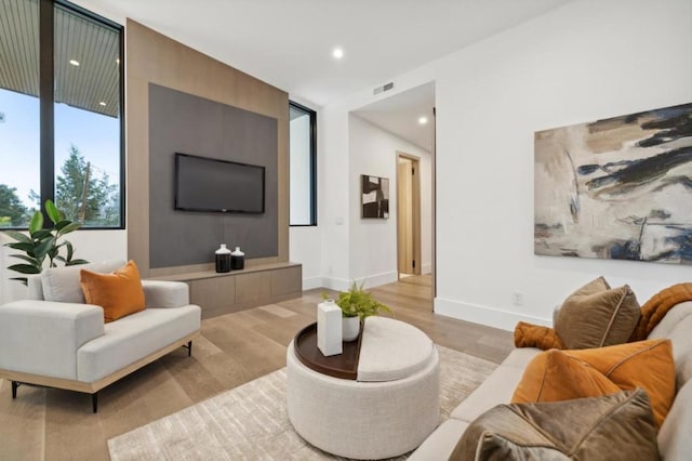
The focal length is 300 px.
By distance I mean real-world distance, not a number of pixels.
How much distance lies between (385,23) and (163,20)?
7.54ft

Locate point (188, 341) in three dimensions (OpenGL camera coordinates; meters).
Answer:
(-1.28, -0.90, -2.47)

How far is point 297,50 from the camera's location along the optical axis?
3617mm

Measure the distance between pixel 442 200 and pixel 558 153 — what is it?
4.00ft

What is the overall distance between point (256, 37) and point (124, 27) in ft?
4.40

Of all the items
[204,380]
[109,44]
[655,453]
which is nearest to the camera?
[655,453]

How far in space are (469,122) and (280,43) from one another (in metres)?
2.34

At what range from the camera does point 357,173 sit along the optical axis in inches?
198

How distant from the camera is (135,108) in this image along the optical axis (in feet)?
10.6

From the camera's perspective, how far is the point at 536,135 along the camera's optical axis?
289 centimetres

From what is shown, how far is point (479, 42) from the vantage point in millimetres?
3320

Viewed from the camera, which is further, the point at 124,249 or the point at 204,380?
the point at 124,249

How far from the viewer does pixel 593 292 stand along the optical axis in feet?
5.42

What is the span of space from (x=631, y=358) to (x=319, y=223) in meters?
4.69

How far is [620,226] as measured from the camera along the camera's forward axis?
2.48 m

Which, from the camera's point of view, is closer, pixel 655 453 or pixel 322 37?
pixel 655 453

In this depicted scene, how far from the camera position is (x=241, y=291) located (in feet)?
12.4

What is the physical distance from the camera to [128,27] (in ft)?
10.4

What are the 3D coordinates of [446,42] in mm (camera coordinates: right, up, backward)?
(1116, 2093, -3381)

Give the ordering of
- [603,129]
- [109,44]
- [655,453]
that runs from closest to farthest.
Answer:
1. [655,453]
2. [603,129]
3. [109,44]

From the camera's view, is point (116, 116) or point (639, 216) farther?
point (116, 116)

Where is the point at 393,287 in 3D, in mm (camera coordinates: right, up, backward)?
(817, -986, -5262)

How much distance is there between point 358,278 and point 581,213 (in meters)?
3.16
